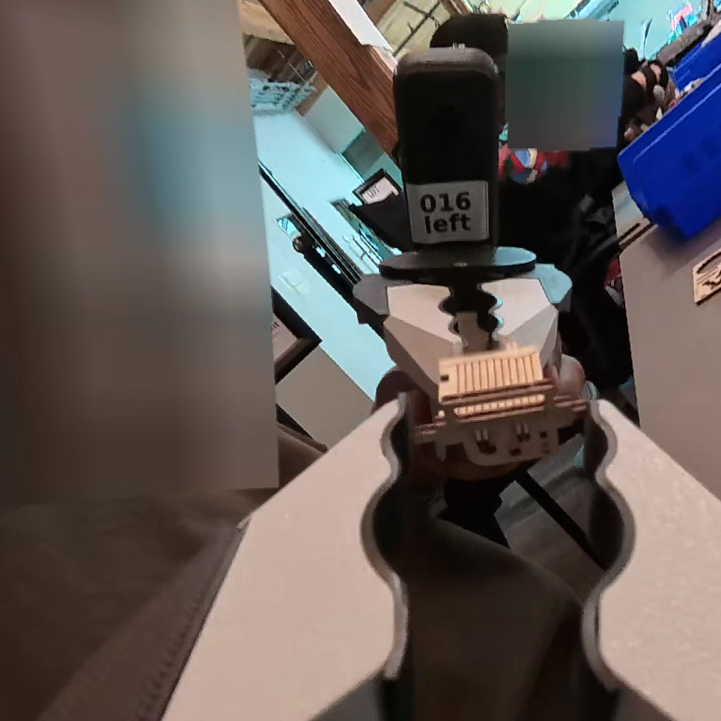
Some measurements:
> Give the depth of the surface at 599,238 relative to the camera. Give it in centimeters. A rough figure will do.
119
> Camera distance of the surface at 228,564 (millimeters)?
88
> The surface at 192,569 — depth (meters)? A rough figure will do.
0.09
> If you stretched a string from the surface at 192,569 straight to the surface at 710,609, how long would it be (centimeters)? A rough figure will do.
7
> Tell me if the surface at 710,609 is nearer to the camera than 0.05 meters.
No
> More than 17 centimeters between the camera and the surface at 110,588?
Yes
